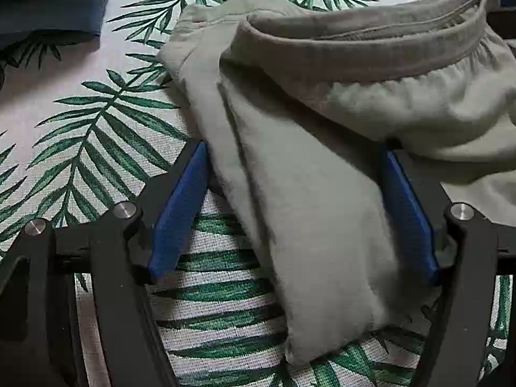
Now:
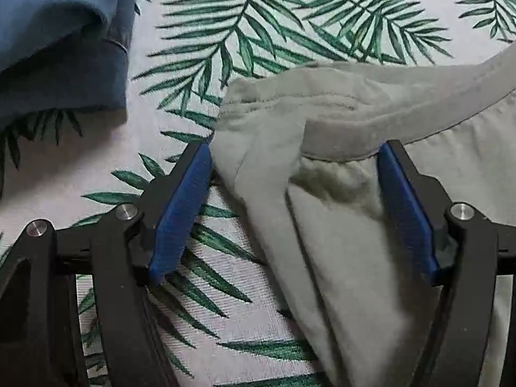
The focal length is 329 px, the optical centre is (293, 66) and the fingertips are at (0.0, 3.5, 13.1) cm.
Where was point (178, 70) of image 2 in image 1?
[145, 15]
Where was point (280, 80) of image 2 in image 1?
[225, 6]
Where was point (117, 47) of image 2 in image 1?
out of view
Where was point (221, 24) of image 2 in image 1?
out of view
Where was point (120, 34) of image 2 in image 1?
out of view
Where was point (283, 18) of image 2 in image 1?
out of view
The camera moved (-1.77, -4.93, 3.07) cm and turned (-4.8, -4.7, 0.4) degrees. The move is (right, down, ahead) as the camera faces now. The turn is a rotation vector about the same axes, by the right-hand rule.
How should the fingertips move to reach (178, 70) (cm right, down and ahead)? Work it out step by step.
In image 1: (145, 15)
Lens distortion: large, but it mostly cancels out here
With the camera's turn undone = (145, 15) rotated by (4.8, 4.7, -0.4) degrees = (174, -11)
Parallax in y = -11 - 70 = -81 px
Pixels from centre = -11 - 66 = -77 px
Depth = (focal length × move down - pixels from centre × move ahead) / parallax = (329 × (-4.93) - (-77) × 3.07) / (-81) = (-1621.97 - (-236.39)) / (-81) = -1385.58 / (-81) = 17.1 cm
Right of the camera ≈ -6.2 cm
Down from the camera ≈ 0.2 cm
From the fingertips = (right, down, depth) - fingertips = (-6.2, 0.2, 17.1) - (0.0, 3.5, 13.1) = (-6.2, -3.3, 4.0) cm
Between the fingers? no
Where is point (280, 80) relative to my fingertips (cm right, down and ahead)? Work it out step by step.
In image 1: (225, 6)
Lens distortion: small
With the camera's turn undone = (225, 6) rotated by (4.8, 4.7, -0.4) degrees = (251, -22)
Parallax in y = -22 - 80 = -102 px
Pixels from centre = -22 - 66 = -88 px
Depth = (focal length × move down - pixels from centre × move ahead) / parallax = (329 × (-4.93) - (-88) × 3.07) / (-102) = (-1621.97 - (-270.16)) / (-102) = -1351.81 / (-102) = 13.3 cm
Right of the camera = (x - centre x) × depth / focal length = (280 - 293) × 13.3 / 329 = -0.5 cm
Down from the camera = (y - centre y) × depth / focal length = (80 - 66) × 13.3 / 329 = 0.6 cm
From the fingertips = (right, down, depth) - fingertips = (-0.5, 0.6, 13.3) - (0.0, 3.5, 13.1) = (-0.5, -2.9, 0.2) cm
Between the fingers? no
